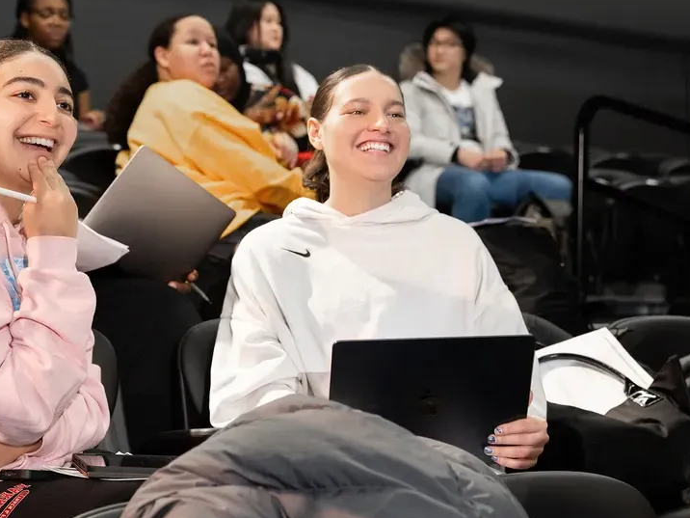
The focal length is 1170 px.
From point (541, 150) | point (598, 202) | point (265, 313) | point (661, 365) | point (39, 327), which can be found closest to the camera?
point (39, 327)

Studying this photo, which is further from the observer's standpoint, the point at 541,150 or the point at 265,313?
the point at 541,150

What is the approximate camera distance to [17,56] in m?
1.86

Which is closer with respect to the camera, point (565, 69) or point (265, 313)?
point (265, 313)

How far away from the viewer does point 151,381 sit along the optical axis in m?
2.31

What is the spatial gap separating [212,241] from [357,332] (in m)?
0.53

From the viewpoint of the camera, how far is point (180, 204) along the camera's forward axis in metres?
2.44

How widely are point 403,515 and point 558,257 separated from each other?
6.83 ft

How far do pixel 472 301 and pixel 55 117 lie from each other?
848 millimetres

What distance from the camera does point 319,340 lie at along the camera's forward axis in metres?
2.11

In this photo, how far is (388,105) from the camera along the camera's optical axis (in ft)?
7.40

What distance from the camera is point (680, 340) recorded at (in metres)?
2.74

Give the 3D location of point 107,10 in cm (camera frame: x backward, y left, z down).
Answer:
(-481, 98, -103)

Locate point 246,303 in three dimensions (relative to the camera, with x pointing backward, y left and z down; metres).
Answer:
(-2.12, 0.18, 0.08)

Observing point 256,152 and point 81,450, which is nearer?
point 81,450

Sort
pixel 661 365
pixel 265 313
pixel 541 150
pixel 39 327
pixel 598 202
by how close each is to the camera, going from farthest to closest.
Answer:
pixel 541 150 > pixel 598 202 > pixel 661 365 > pixel 265 313 > pixel 39 327

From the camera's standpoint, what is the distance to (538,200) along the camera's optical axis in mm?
3873

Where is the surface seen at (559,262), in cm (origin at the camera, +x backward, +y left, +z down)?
(-305, -55, 1)

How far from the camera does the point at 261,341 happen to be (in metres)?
2.05

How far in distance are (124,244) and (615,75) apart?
16.4 feet

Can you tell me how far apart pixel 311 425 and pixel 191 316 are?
1293 mm

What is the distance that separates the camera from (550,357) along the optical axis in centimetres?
230

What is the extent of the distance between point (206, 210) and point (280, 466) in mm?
1465
